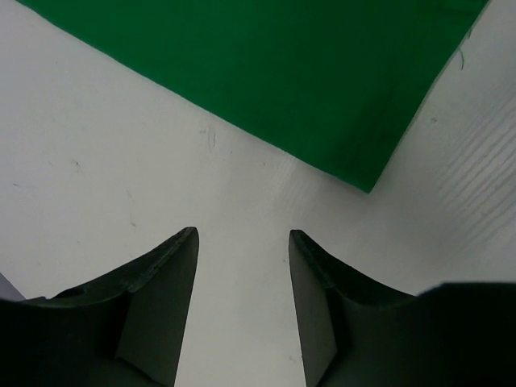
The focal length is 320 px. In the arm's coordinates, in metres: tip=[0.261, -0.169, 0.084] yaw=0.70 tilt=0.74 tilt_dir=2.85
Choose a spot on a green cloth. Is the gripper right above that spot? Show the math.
Green cloth: at (326, 78)
Going straight down, the gripper lands at: (293, 198)
Gap right in the image ≈ 0.020 m
Gap up in the image ≈ 0.073 m
Image right, in the arm's axes = (cos(yaw), sin(yaw)) = (cos(0.70), sin(0.70)) = (0.765, 0.644)
Image up, in the arm's axes = (-sin(yaw), cos(yaw)) = (-0.644, 0.765)
Move = gap right * image right + gap up * image up = 0.020 * (0.765, 0.644) + 0.073 * (-0.644, 0.765) = (-0.032, 0.069) m
New position = tip + move = (0.261, -0.169) + (-0.032, 0.069) = (0.229, -0.100) m
Distance to move = sqrt((-0.032)^2 + 0.069^2) = 0.076 m
Lined up (within 0.02 m)? 0.076 >= 0.02, so no
